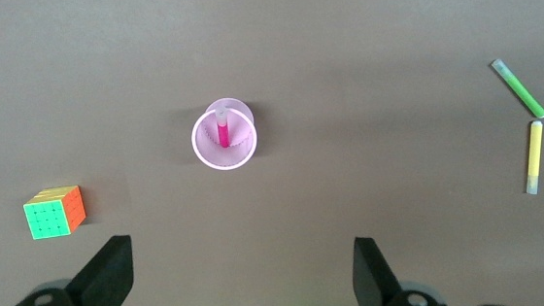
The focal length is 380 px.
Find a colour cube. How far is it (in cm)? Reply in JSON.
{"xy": [55, 211], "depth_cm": 58.0}
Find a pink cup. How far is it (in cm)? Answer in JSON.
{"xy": [220, 157], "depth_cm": 57.3}
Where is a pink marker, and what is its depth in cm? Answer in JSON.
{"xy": [221, 113], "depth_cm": 51.4}
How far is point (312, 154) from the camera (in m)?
0.638
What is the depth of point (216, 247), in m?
0.669
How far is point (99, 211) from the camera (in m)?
0.647
